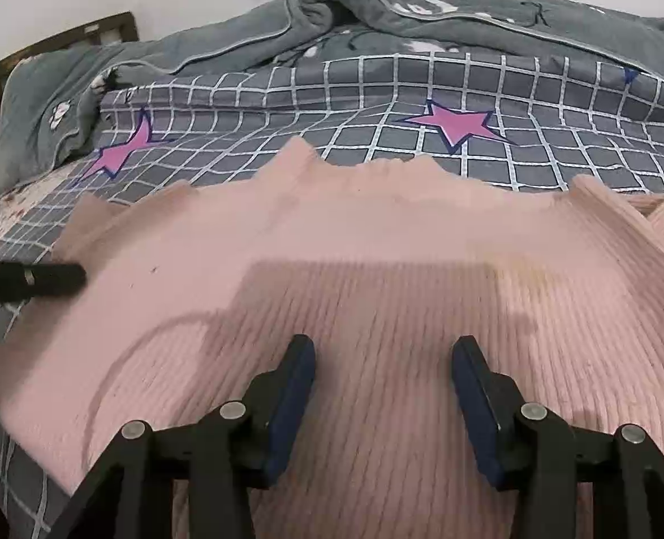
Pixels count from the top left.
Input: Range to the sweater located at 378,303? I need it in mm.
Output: 136 mm
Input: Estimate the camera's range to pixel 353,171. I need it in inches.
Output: 9.8 in
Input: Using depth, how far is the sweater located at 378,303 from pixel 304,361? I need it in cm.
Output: 4.4 cm
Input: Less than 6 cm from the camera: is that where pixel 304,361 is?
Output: No
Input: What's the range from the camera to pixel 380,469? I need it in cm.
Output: 8.6 cm
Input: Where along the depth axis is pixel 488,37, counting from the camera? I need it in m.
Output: 0.332 m
